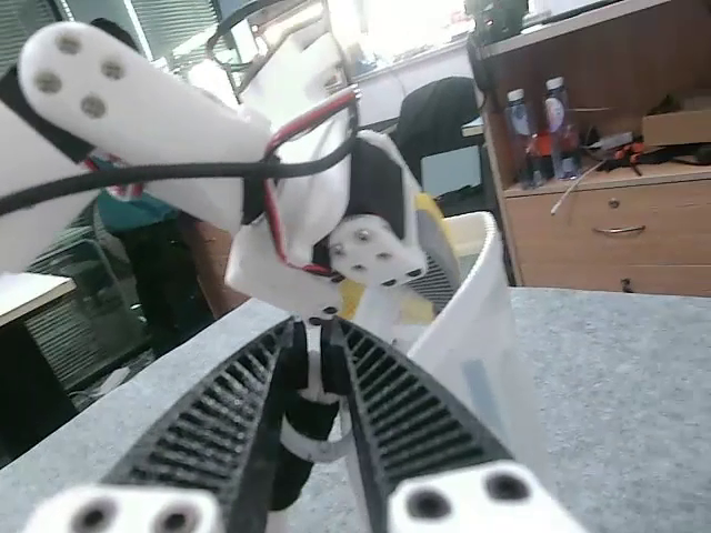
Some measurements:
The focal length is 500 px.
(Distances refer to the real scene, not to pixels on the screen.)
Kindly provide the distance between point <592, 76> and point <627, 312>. It comes to 0.957 m.
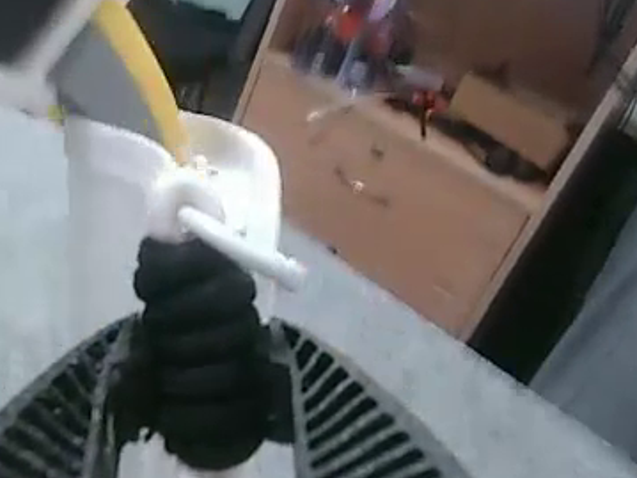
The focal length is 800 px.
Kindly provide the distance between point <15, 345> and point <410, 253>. It comes to 1.006 m.
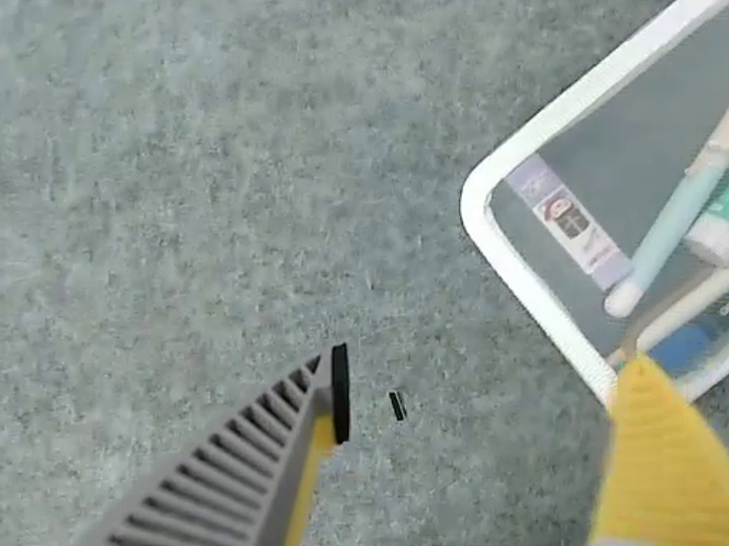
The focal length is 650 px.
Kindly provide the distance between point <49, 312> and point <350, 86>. It comes to 0.153 m.
